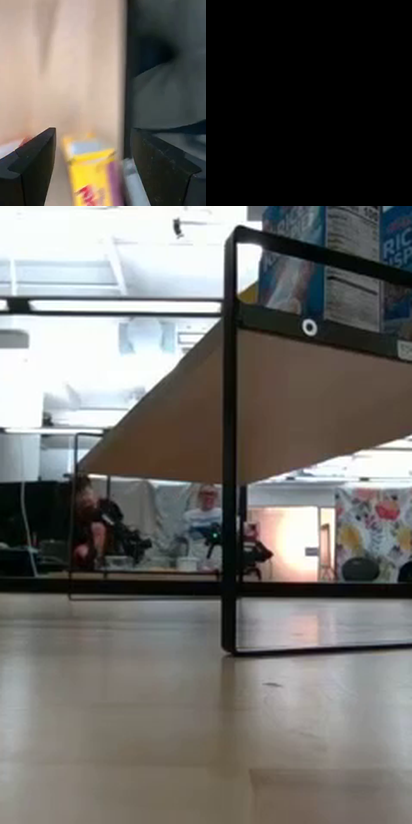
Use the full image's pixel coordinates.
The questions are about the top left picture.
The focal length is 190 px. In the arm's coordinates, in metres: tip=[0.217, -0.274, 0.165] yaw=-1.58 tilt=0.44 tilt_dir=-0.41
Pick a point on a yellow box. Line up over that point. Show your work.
Yellow box: at (89, 172)
Spot straight below the gripper: (65, 122)
Offset right in the image ≈ 0.011 m
Offset up in the image ≈ -0.042 m
Image right, in the arm's axes = (cos(yaw), sin(yaw)) = (cos(-1.58), sin(-1.58)) = (-0.009, -1.000)
Image up, in the arm's axes = (-sin(yaw), cos(yaw)) = (1.000, -0.009)
Move = offset right × image right + offset up × image up = 0.011 × (-0.009, -1.000) + (-0.042) × (1.000, -0.009) = (-0.042, -0.011) m
Goal = tip + move = (0.217, -0.274) + (-0.042, -0.011) = (0.175, -0.285) m
Length of the move = √((-0.042)² + (-0.011)²) = 0.043 m
Already lined up (within 0.02 m)? 0.043 ≥ 0.02, so no
